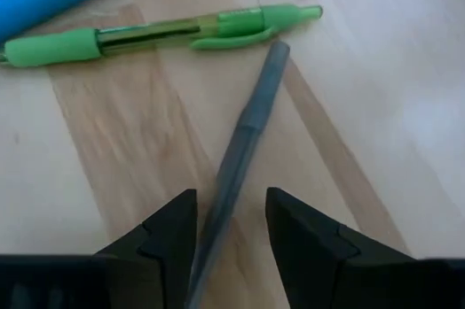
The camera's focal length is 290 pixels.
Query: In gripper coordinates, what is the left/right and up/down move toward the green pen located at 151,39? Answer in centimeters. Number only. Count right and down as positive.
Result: (-3.4, -5.9)
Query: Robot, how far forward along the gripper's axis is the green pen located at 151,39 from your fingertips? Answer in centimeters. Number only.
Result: 3.3
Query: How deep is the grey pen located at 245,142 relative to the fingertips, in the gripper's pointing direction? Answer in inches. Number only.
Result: 0.6
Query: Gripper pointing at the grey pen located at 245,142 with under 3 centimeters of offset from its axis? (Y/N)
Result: Y
